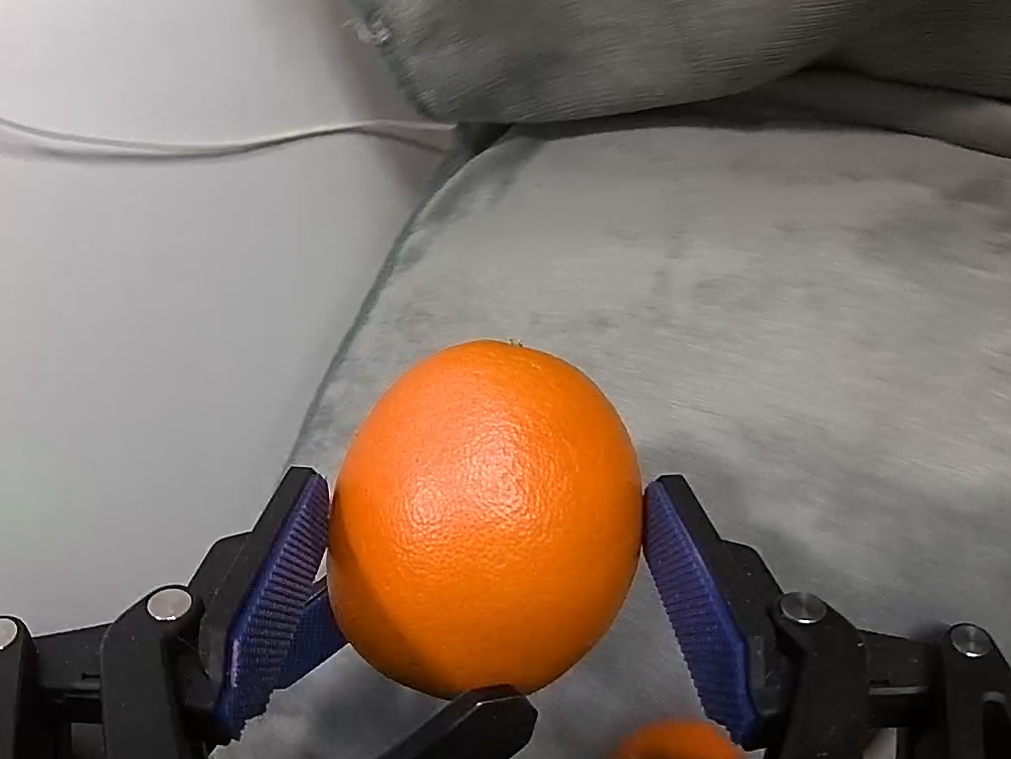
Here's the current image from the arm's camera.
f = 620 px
Is the orange at pixel x=487, y=487 small enough across to fit a 3 centimeters opening? Answer yes or no.

no

